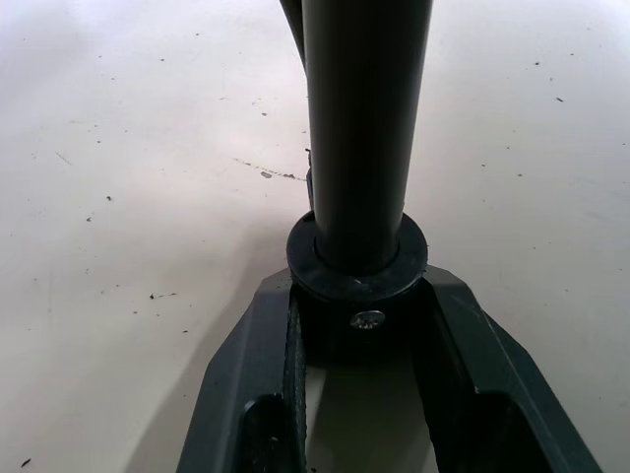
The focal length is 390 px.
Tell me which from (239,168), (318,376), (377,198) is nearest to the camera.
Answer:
(377,198)

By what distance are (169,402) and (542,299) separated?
0.103 metres

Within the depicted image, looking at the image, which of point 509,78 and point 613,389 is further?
point 509,78

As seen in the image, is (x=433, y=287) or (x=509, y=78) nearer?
(x=433, y=287)

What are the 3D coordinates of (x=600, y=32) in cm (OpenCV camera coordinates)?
(16.4, -11.6, 22.0)

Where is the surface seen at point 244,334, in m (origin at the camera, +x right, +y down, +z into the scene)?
(-0.012, 0.017, 0.067)

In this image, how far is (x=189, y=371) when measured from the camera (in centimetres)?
9.6

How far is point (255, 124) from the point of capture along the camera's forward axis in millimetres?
164

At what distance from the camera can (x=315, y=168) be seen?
67mm

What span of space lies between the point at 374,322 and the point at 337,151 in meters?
0.034

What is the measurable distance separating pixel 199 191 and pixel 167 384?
68 mm

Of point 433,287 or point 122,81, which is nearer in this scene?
point 433,287

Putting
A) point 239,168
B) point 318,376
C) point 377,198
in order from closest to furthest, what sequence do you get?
point 377,198 < point 318,376 < point 239,168

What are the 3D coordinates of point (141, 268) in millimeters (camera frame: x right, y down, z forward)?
(-52, 10, 116)

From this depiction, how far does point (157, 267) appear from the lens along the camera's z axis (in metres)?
0.116

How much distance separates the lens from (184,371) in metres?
0.096

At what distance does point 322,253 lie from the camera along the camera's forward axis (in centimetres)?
7.7

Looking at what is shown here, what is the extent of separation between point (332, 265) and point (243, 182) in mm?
75

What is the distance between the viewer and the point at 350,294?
72 mm

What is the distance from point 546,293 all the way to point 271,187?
0.306ft

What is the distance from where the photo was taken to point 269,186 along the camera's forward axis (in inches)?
5.46

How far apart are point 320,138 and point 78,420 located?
0.085 m

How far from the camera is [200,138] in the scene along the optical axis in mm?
159
